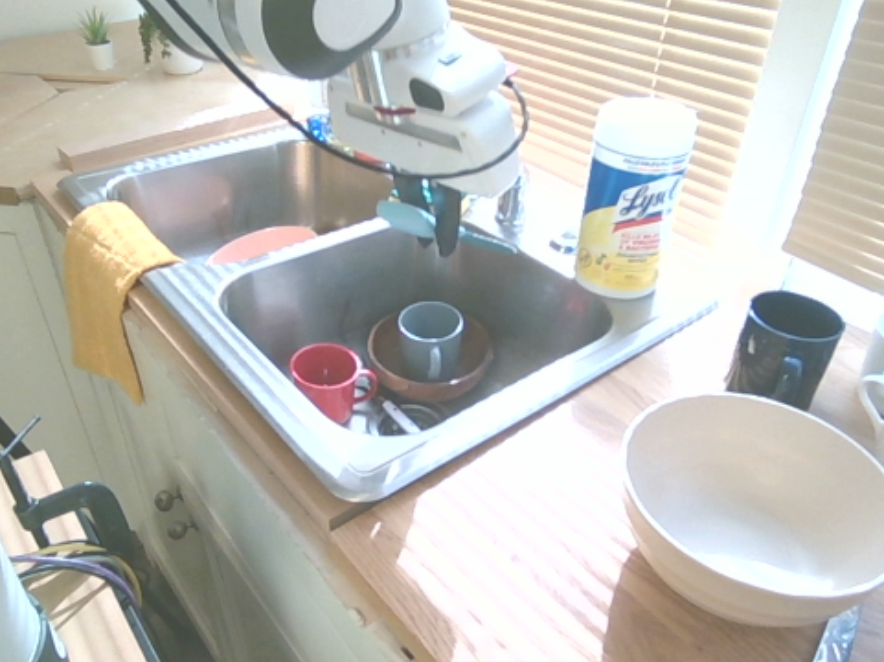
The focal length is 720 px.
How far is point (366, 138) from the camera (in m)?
0.656
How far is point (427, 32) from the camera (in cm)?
53.3
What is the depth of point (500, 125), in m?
0.547
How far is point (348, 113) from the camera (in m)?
0.652
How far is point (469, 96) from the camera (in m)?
0.523
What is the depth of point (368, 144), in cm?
65.9
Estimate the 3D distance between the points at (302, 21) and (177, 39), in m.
0.133
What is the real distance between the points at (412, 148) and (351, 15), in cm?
16.9
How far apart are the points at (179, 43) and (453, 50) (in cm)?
20.1
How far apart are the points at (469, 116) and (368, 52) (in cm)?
9.5
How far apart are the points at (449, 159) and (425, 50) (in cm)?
8.7
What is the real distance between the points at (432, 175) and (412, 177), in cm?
3.3
